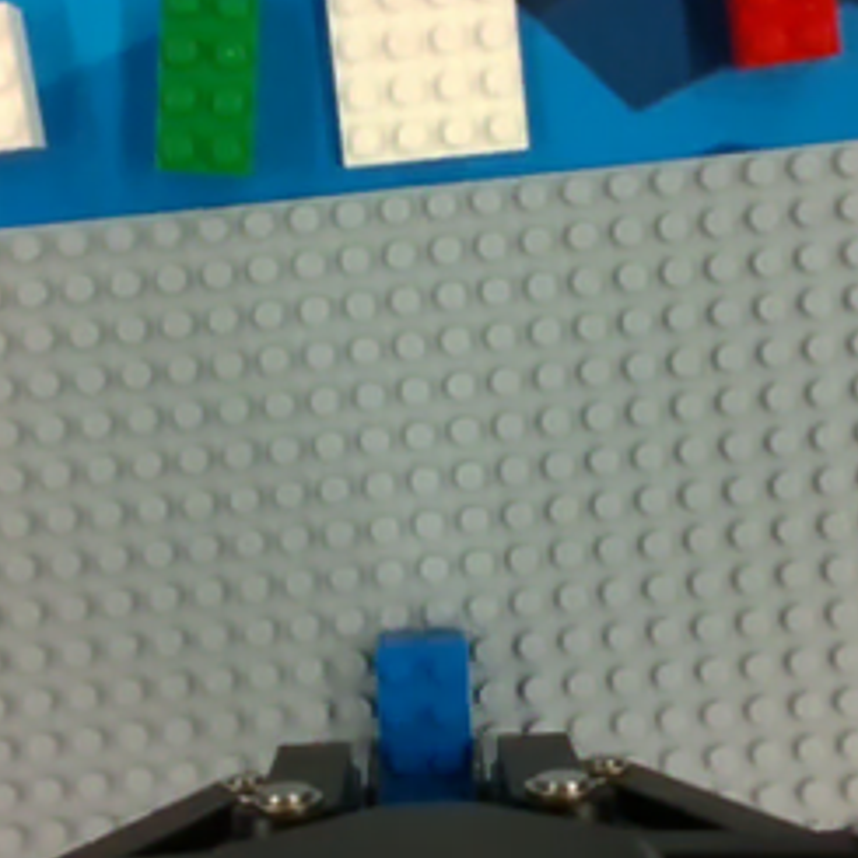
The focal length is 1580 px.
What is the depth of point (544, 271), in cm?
27.9
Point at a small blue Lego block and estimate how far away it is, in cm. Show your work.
Pixel: (421, 656)
Opposite edges: (379, 714), (467, 714)
Span in the image = 467 - 379 = 88 px
True span ≈ 1.5 cm
Distance from the camera = focal length · true span / span in the image = 1580 · 1.5 / 88 = 26.9 cm
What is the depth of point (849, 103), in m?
0.278
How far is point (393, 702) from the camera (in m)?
0.272
